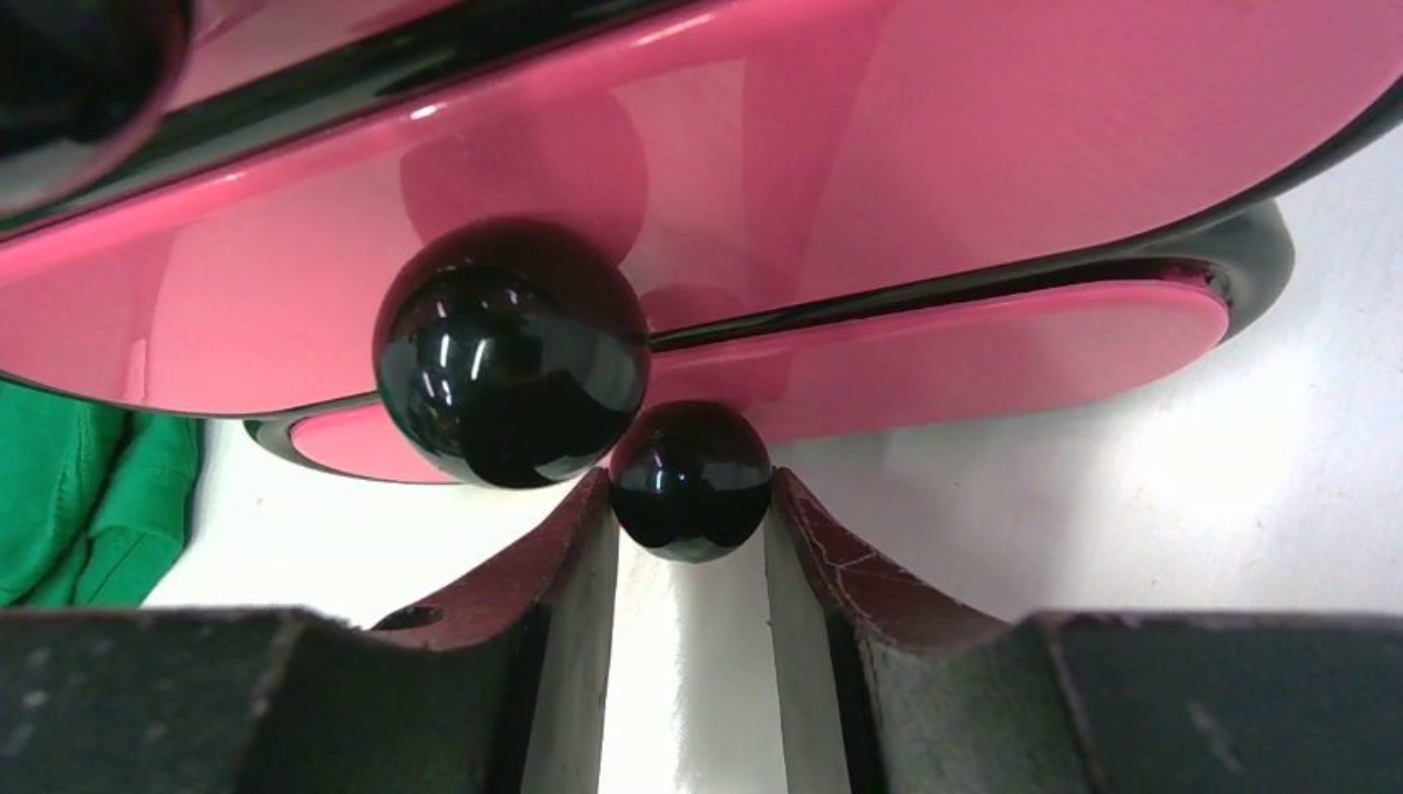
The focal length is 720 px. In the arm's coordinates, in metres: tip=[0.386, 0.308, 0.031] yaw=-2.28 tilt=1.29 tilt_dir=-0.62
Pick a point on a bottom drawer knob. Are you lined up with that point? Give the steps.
Bottom drawer knob: pixel (690, 472)
Going straight down, the gripper lands at: (690, 479)
Offset right in the image ~ 0.009 m
Offset up in the image ~ -0.006 m
Image right, in the arm's axes = (cos(yaw), sin(yaw)) = (cos(-2.28), sin(-2.28)) = (-0.651, -0.759)
Image up, in the arm's axes = (-sin(yaw), cos(yaw)) = (0.759, -0.651)
Move = offset right * image right + offset up * image up = 0.009 * (-0.651, -0.759) + (-0.006) * (0.759, -0.651) = (-0.010, -0.003) m
New position = tip + move = (0.386, 0.308) + (-0.010, -0.003) = (0.376, 0.305) m
Length of the move = sqrt((-0.010)**2 + (-0.003)**2) = 0.010 m
Lined up (within 0.02 m)? 0.010 < 0.02, so yes
